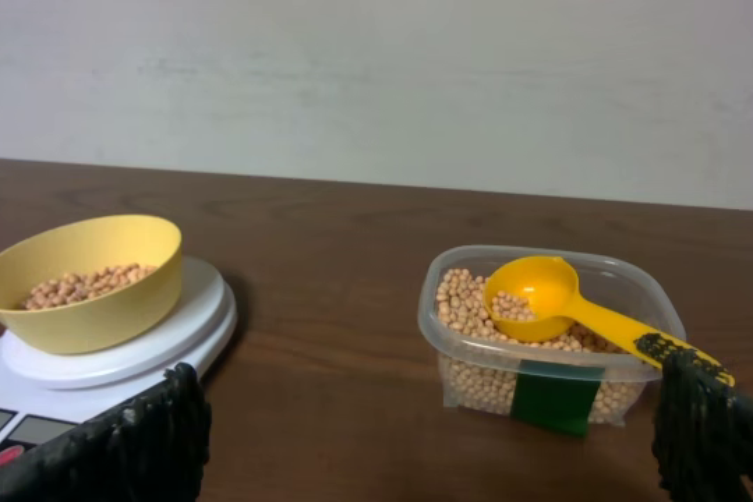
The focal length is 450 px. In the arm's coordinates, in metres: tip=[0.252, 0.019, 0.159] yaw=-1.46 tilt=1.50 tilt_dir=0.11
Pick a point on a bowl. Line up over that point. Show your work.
Bowl: at (82, 279)
Going straight down, the gripper lands: below the image
Error right in the image ≈ -0.250 m
Error up in the image ≈ 0.208 m
Image right, in the arm's axes = (cos(yaw), sin(yaw)) = (cos(-1.46), sin(-1.46)) = (0.111, -0.994)
Image up, in the arm's axes = (-sin(yaw), cos(yaw)) = (0.994, 0.111)
Move = error right × image right + error up × image up = -0.250 × (0.111, -0.994) + 0.208 × (0.994, 0.111) = (0.179, 0.272) m
Goal = tip + move = (0.252, 0.019) + (0.179, 0.272) = (0.431, 0.291) m
Length of the move = √(0.179² + 0.272²) = 0.326 m
Lined up to begin with (within 0.02 m)? 0.326 ≥ 0.02, so no
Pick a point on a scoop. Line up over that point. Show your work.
Scoop: at (540, 296)
Going straight down, the gripper lands: below the image
Error right in the image ≈ 0.083 m
Error up in the image ≈ 0.201 m
Image right, in the arm's axes = (cos(yaw), sin(yaw)) = (cos(-1.46), sin(-1.46)) = (0.111, -0.994)
Image up, in the arm's axes = (-sin(yaw), cos(yaw)) = (0.994, 0.111)
Move = error right × image right + error up × image up = 0.083 × (0.111, -0.994) + 0.201 × (0.994, 0.111) = (0.209, -0.060) m
Goal = tip + move = (0.252, 0.019) + (0.209, -0.060) = (0.461, -0.041) m
Length of the move = √(0.209² + (-0.060)²) = 0.217 m
Lined up to begin with (within 0.02 m)? 0.217 ≥ 0.02, so no
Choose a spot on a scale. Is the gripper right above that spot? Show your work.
Scale: at (120, 347)
Going straight down, the gripper lands: below the image
Error right in the image ≈ -0.193 m
Error up in the image ≈ 0.152 m
Image right, in the arm's axes = (cos(yaw), sin(yaw)) = (cos(-1.46), sin(-1.46)) = (0.111, -0.994)
Image up, in the arm's axes = (-sin(yaw), cos(yaw)) = (0.994, 0.111)
Move = error right × image right + error up × image up = -0.193 × (0.111, -0.994) + 0.152 × (0.994, 0.111) = (0.130, 0.209) m
Goal = tip + move = (0.252, 0.019) + (0.130, 0.209) = (0.382, 0.228) m
Length of the move = √(0.130² + 0.209²) = 0.246 m
Lined up (within 0.02 m)? 0.246 ≥ 0.02, so no
